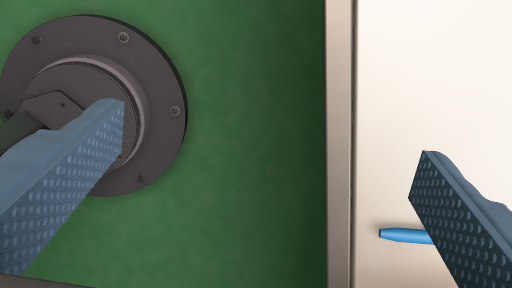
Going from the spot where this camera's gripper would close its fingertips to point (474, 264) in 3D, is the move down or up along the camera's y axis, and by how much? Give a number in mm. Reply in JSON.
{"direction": "down", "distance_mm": 34}

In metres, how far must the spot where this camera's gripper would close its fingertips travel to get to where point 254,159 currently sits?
1.087

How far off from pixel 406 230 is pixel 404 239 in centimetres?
1.0

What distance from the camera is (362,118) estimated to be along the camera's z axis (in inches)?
19.70

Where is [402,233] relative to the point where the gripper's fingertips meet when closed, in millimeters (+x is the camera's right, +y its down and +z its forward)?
(157, 96, 321)

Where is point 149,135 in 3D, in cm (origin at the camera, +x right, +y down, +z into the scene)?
(-27.6, -2.2, 123.2)

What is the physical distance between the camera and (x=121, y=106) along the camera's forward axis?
0.199 metres

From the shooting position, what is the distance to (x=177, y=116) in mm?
1213

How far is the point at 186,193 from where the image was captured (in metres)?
1.336

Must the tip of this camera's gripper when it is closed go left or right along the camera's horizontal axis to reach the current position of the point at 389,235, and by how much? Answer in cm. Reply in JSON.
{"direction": "right", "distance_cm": 14.2}

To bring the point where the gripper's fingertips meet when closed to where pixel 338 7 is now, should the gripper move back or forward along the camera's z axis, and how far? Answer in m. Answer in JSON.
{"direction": "forward", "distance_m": 0.256}

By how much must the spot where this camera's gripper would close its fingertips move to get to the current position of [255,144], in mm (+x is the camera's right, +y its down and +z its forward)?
(-7, -2, 1071)

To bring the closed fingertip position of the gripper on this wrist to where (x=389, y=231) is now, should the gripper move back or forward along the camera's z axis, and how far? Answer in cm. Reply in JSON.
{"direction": "forward", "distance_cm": 32.3}

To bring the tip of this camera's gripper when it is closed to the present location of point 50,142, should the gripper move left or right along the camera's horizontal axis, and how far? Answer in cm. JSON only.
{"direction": "left", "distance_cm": 7.1}

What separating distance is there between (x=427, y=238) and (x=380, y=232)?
0.051 m

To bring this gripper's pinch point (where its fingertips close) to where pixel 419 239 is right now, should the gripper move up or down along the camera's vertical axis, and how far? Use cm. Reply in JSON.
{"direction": "down", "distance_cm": 10.3}

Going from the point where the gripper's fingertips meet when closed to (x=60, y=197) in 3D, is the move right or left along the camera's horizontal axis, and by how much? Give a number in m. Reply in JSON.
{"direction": "left", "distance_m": 0.065}

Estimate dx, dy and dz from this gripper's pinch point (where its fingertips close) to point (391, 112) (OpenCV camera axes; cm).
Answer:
(13.5, -3.6, 28.9)

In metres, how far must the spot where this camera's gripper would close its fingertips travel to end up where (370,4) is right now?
0.307
